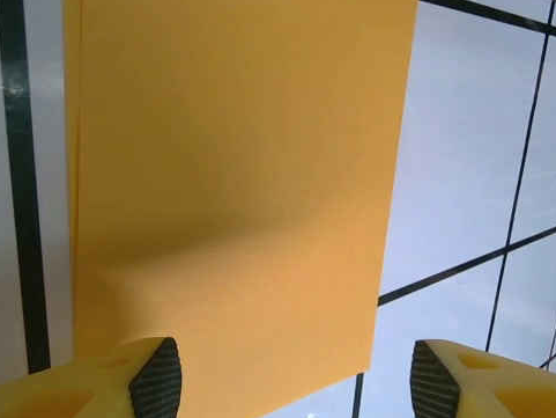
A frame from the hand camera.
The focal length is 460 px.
- Depth reading at the surface at column 13, row 95?
- I'd say 7.7 centimetres.
- the surface at column 321, row 29 vs the surface at column 47, row 400, which is further away
- The surface at column 321, row 29 is farther.
- Depth estimate for the surface at column 127, row 363, please.
- Estimated at 8.1 centimetres.
- Between the surface at column 118, row 226 and the surface at column 47, row 400, what's the distance?
- Approximately 3.4 centimetres.
- Find the distance between the surface at column 127, row 363 and the surface at column 321, row 29.
- It comes to 8.7 centimetres.
- i need the depth for the surface at column 275, row 90
- Around 10.9 centimetres.
